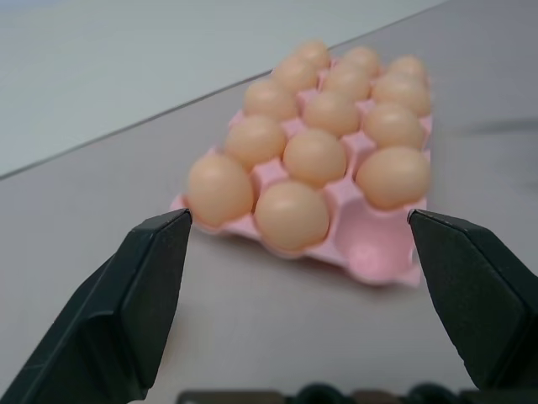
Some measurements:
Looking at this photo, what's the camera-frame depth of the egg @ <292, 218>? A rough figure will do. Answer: Maybe 17cm.
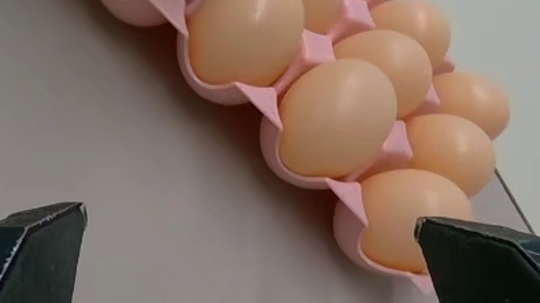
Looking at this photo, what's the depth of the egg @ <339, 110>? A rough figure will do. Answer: Maybe 18cm.
